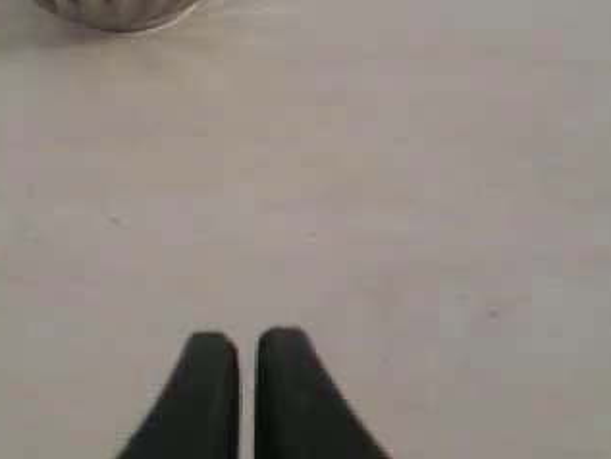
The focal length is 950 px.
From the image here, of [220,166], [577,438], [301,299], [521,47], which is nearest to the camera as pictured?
[577,438]

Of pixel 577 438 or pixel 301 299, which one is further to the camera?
pixel 301 299

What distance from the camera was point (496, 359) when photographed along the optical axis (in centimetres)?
32.3

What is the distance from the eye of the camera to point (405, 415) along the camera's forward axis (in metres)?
0.31

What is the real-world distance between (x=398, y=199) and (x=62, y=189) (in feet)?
0.46

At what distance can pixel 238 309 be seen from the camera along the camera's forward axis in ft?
1.13

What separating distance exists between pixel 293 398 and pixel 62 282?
0.27m

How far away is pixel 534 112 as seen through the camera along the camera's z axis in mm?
421

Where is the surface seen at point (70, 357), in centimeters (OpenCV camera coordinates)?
(-8.1, 4.4, 32.9)

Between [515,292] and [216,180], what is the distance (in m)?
0.13

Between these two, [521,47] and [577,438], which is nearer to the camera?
[577,438]

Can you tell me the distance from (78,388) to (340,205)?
12.6cm

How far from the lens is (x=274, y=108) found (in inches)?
17.00

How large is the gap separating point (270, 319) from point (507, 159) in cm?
12.8

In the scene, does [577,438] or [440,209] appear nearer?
[577,438]

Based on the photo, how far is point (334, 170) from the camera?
1.302 feet

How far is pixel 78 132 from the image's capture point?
42.5 centimetres

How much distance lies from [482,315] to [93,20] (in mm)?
247

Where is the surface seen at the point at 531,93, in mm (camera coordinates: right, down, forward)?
(102, -62, 432)

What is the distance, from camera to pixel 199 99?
17.29 inches

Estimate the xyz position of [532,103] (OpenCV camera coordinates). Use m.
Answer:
(0.101, -0.056, 0.426)

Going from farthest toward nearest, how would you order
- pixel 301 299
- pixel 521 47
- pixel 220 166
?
pixel 521 47, pixel 220 166, pixel 301 299

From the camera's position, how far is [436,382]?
31.7 cm
